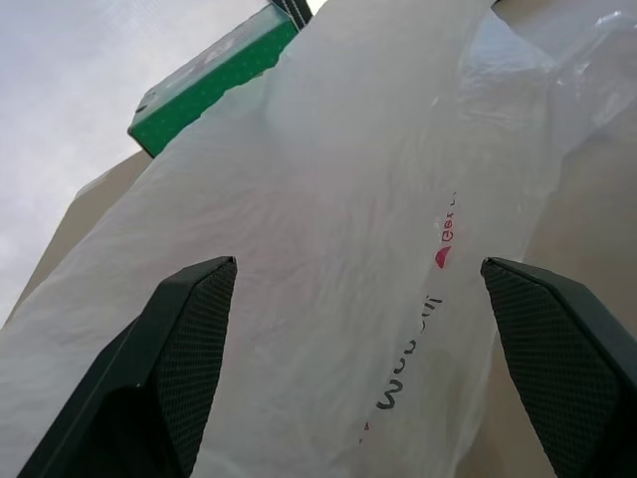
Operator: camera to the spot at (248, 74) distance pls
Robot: About 34.9 cm
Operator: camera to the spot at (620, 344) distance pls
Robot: About 6.2 cm
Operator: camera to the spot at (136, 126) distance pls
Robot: About 35.7 cm
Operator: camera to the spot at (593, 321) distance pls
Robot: About 6.7 cm
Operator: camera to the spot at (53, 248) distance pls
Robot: About 46.4 cm
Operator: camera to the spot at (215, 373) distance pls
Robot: About 8.3 cm
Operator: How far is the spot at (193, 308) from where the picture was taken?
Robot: About 7.3 cm
